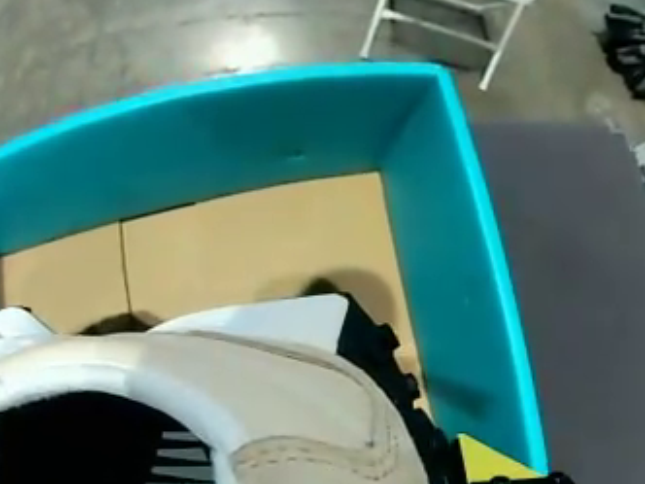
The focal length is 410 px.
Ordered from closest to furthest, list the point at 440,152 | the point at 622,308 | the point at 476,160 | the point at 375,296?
the point at 476,160
the point at 440,152
the point at 375,296
the point at 622,308

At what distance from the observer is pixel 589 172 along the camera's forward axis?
1.186 feet

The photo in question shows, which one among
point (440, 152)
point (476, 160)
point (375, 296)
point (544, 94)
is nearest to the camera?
point (476, 160)

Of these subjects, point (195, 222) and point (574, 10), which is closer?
point (195, 222)

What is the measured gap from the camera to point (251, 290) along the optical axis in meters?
0.296

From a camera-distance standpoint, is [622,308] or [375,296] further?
[622,308]

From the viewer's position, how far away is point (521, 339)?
0.165m

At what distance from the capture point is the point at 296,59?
1.261m

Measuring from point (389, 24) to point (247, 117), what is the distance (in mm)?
1356

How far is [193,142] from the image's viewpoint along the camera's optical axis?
22.1cm

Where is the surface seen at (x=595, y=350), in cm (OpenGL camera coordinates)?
(25.7, -10.2, -31.7)

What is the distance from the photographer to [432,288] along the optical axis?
250mm

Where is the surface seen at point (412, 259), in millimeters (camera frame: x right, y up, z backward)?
(62, -12, -277)

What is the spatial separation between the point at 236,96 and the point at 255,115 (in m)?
0.023

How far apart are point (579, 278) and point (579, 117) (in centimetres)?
136.0

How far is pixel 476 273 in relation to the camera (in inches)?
7.41

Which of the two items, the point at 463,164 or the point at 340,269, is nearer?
the point at 463,164

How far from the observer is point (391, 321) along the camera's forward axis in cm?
29.8

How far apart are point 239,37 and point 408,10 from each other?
0.630 metres

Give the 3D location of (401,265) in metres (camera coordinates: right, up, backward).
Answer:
(0.059, -0.017, -0.302)

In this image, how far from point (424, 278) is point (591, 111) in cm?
159.3

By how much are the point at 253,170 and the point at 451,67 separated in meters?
1.276

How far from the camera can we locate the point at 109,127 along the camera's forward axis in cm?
18.2
